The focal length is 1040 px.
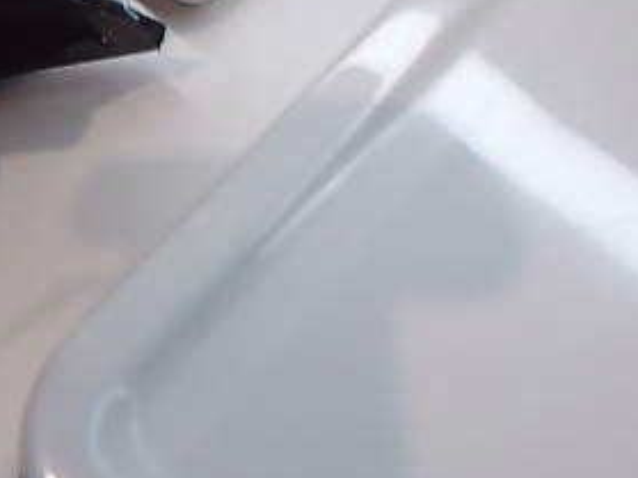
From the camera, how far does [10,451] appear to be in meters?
0.297

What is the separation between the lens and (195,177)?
1.092 feet

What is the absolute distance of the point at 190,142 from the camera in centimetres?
33.9

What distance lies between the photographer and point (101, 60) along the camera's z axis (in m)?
0.359

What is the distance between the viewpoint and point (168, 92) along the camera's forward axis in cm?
34.9

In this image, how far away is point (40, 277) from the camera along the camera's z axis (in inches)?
12.67

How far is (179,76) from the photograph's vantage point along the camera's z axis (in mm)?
352

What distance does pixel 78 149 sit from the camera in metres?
0.342

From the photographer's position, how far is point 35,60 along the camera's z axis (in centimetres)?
33.0
